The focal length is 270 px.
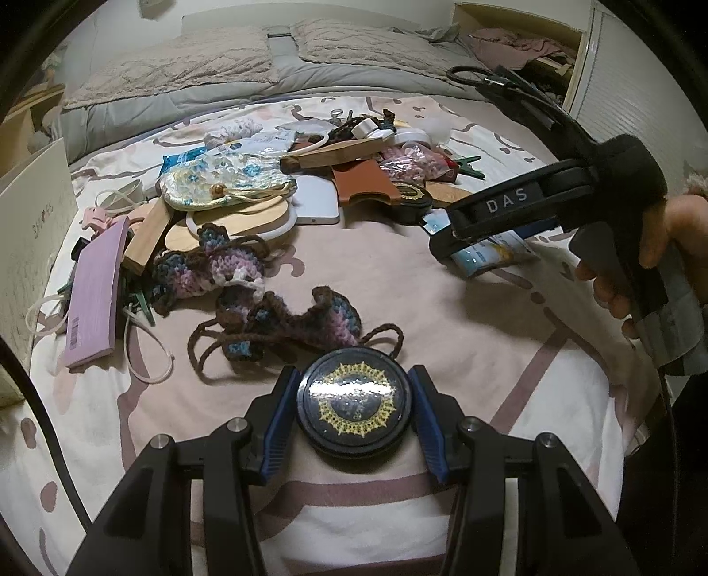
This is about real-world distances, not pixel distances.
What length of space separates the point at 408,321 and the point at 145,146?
505 millimetres

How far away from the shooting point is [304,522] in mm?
82

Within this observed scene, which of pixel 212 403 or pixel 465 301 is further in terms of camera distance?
pixel 465 301

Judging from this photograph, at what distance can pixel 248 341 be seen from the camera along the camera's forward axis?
119mm

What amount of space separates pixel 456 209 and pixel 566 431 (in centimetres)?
13.1

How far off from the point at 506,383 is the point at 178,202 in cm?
23.0

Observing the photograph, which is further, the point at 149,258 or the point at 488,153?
the point at 488,153

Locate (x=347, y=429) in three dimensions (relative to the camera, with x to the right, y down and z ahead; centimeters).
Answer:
(-0.2, 4.6, 9.4)

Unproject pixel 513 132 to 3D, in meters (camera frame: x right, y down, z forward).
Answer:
(0.477, -0.506, 0.577)

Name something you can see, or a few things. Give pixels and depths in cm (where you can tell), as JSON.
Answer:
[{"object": "pink patterned bedspread", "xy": [465, 337], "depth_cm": 14.1}, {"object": "purple booklet", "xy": [95, 293]}, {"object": "round black tin", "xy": [354, 403], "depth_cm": 10.0}]

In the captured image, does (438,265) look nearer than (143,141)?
Yes

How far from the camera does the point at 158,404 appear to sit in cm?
10.5

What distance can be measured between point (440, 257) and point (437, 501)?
14.7 cm

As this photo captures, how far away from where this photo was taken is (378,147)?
24.8 centimetres

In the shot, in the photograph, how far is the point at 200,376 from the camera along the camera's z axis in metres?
0.119

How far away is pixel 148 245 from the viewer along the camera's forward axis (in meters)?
0.140

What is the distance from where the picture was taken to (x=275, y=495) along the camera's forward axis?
0.089 meters

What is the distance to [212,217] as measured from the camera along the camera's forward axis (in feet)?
0.537
